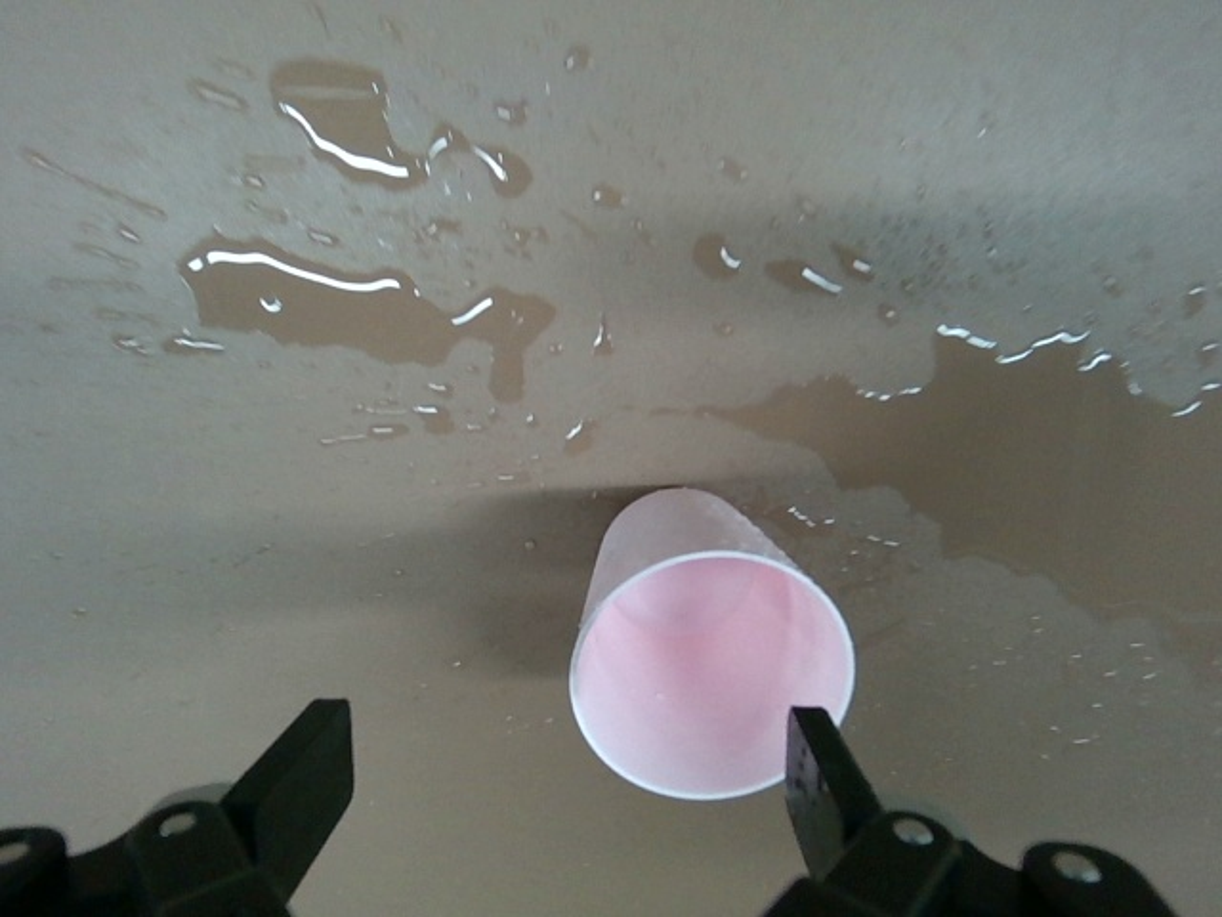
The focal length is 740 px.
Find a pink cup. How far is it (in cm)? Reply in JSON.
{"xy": [673, 619], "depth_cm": 28.2}
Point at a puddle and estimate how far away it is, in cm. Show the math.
Position in the image: (249, 285)
Opposite edges: (180, 262), (524, 350)
Span in pixels = sqrt((524 - 180)^2 + (350 - 262)^2) = 355 px
Physical span ≈ 11.5 cm
Depth = focal length * physical span / span in pixels = 740 * 11.5 / 355 = 24.0 cm
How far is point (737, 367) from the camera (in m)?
0.26
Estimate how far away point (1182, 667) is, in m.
0.30
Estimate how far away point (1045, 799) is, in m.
0.32
